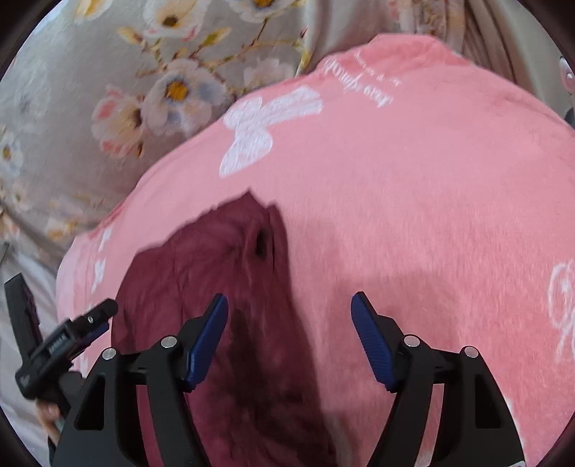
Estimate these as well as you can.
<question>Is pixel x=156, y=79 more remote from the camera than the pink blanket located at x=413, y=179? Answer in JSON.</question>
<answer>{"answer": true}</answer>
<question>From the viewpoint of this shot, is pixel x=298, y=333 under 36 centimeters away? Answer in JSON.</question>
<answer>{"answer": true}</answer>
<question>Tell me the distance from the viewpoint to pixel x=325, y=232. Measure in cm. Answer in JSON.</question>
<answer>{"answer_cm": 19.5}</answer>
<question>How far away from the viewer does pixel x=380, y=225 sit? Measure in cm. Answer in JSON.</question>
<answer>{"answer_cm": 17.1}</answer>
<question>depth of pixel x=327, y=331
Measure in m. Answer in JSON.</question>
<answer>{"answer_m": 0.146}</answer>
